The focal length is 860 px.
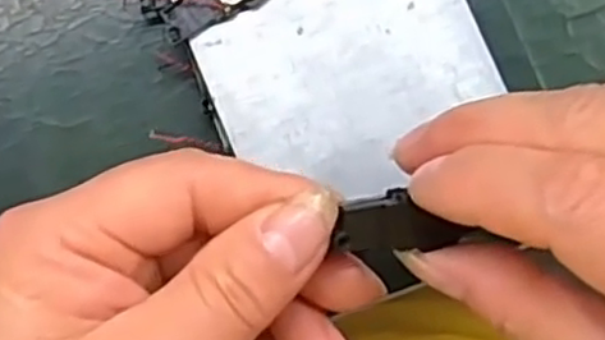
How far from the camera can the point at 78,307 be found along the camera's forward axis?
175mm

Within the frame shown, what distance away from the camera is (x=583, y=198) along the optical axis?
16.4cm

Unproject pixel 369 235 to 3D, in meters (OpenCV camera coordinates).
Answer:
(0.015, 0.015, 0.198)

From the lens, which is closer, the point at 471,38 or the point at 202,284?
the point at 202,284

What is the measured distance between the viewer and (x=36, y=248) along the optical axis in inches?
7.00

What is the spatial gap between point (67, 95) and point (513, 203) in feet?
0.474

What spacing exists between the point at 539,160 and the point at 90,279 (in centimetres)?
9.3

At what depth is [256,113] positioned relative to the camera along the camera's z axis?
0.808ft

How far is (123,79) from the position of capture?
0.854 ft

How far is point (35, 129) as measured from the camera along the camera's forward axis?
10.05 inches

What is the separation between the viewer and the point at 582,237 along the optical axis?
0.540 feet

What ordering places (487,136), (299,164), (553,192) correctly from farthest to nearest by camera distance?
(299,164)
(487,136)
(553,192)

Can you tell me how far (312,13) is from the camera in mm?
251

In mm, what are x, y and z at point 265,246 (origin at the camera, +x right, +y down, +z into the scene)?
(-8, 16, 186)

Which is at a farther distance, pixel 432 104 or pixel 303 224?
pixel 432 104

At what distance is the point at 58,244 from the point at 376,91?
0.360 ft

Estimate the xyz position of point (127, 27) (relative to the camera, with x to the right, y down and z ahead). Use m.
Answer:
(-0.054, -0.044, 0.261)

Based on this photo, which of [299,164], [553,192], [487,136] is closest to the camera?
[553,192]

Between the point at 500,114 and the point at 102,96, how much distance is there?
0.125 m

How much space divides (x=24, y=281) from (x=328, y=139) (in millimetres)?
103

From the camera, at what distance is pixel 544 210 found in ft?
0.549

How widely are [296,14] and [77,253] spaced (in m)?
0.106

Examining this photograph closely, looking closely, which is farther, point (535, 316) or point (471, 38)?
point (471, 38)
